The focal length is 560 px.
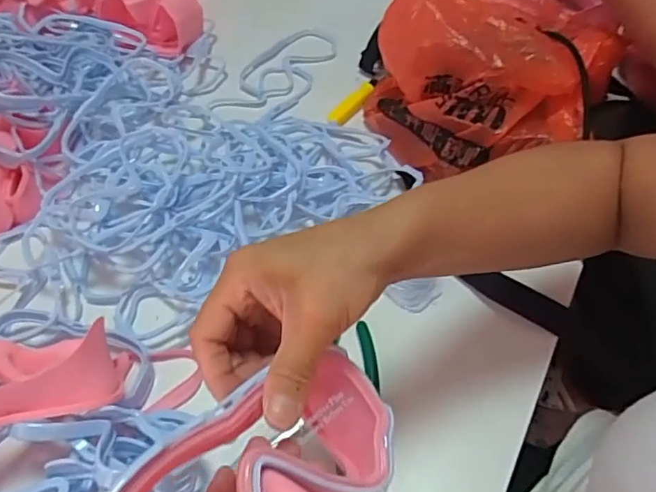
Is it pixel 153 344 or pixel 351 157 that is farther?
pixel 351 157

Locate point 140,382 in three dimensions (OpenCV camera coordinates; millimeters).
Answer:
(-153, 109, 444)

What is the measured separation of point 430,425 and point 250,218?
255 mm

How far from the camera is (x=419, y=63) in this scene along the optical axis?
1.764ft

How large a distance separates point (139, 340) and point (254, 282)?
0.762 feet

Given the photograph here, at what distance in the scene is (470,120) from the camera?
0.522 m

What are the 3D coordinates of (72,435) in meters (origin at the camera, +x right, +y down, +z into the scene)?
(-0.182, 0.134, 0.388)

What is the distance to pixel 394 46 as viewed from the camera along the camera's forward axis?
1.781 ft

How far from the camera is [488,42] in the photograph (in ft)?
1.660

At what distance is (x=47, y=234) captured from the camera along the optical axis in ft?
1.792

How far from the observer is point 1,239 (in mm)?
541

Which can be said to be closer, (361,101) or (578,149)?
(578,149)

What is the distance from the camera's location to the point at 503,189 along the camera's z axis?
339 millimetres

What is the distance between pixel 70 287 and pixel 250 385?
0.315 metres

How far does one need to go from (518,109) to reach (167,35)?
475 millimetres

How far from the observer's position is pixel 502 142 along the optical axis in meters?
0.516

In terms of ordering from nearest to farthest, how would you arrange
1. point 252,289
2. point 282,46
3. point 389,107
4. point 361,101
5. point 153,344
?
point 252,289
point 153,344
point 389,107
point 361,101
point 282,46

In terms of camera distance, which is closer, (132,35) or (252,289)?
(252,289)

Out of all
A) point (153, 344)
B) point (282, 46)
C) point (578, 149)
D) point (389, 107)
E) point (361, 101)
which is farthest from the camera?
point (282, 46)

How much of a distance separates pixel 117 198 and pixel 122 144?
0.245 feet

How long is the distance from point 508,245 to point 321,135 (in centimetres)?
31.4

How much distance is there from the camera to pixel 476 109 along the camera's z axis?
526 mm

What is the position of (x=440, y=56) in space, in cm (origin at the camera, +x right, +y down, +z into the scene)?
(10.2, -17.8, 52.5)
